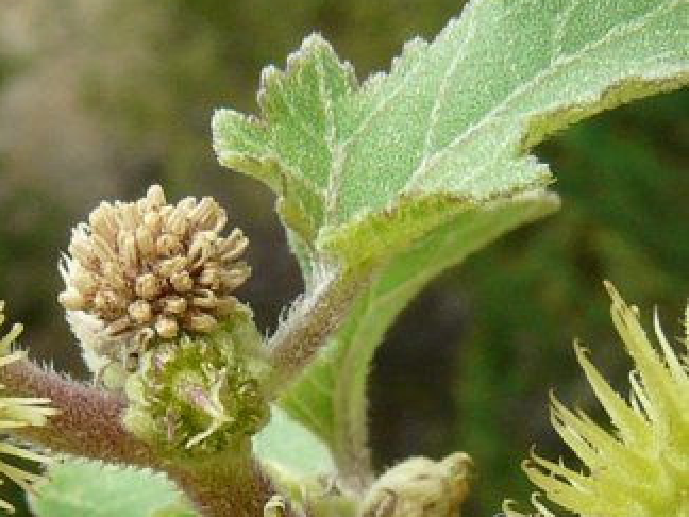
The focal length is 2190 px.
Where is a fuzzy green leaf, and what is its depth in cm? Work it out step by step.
Location: (377, 313)
Edge pixels: (305, 424), (528, 192)
Apparent size = sqrt((528 - 305)^2 + (424 - 192)^2) = 322 px
Real size ≈ 1.6 cm
Depth = focal length * real size / apparent size = 2190 * 1.6 / 322 = 10.9 cm
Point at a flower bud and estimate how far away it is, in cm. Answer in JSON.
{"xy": [149, 277], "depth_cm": 9.0}
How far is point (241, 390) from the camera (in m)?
0.09
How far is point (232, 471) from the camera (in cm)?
9.1
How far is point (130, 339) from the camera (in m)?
0.09
